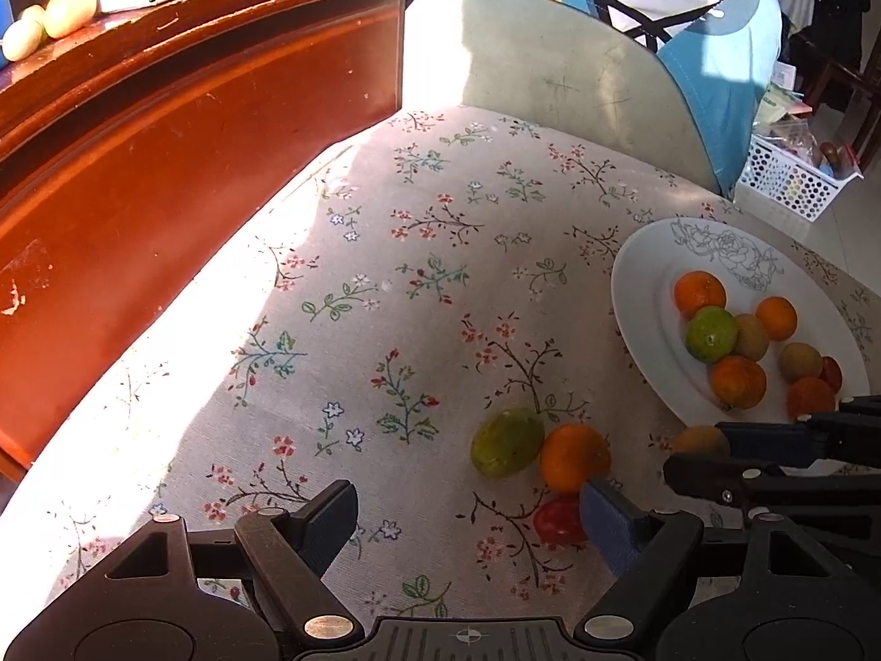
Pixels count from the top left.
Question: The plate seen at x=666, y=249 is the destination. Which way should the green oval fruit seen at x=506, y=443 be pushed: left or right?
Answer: Right.

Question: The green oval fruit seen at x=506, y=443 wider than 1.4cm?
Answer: Yes.

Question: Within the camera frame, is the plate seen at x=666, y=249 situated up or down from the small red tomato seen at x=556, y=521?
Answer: Up.

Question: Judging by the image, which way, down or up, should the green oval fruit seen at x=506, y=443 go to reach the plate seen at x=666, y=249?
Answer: Up.

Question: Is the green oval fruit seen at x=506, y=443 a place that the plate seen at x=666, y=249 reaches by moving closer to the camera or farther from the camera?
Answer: Closer.

